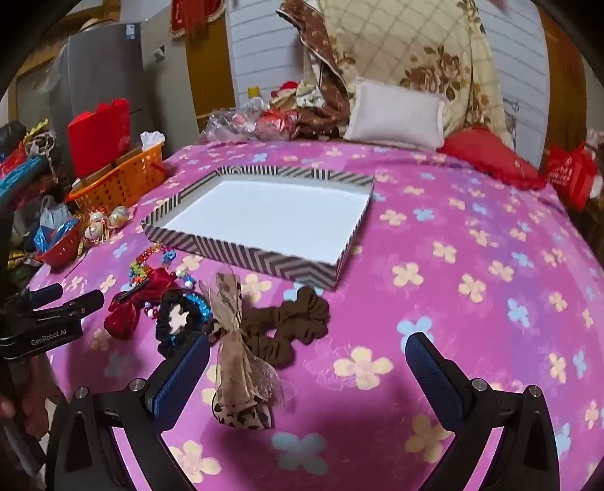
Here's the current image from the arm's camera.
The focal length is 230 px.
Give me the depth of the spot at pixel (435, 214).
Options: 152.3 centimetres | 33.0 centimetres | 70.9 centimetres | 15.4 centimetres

33.0 centimetres

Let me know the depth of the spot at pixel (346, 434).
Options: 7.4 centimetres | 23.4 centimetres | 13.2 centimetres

13.2 centimetres

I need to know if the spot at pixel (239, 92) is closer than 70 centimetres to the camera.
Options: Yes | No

No

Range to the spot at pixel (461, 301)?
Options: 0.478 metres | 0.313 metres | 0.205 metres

0.205 metres

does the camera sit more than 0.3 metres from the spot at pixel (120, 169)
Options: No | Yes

Yes

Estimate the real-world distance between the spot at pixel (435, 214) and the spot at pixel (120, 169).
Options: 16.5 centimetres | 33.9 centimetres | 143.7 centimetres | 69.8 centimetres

69.8 centimetres

